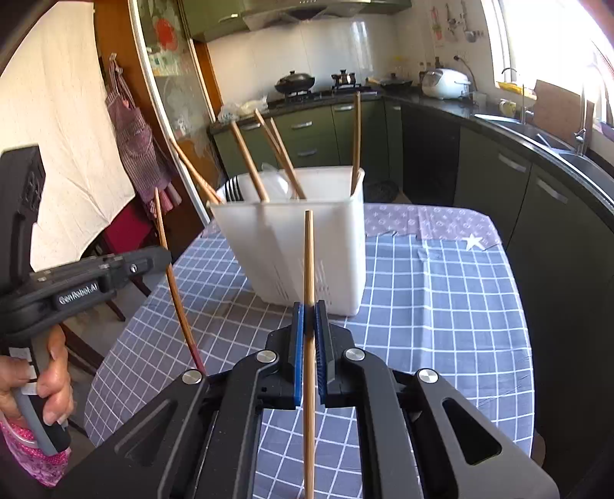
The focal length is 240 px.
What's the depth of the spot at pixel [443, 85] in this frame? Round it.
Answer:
96 cm
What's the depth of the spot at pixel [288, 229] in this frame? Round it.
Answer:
20 cm
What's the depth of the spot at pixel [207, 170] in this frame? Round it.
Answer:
143 cm
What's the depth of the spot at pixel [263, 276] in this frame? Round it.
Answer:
26 cm
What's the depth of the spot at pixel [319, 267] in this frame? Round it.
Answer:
22 cm
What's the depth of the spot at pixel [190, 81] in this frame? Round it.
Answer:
118 cm
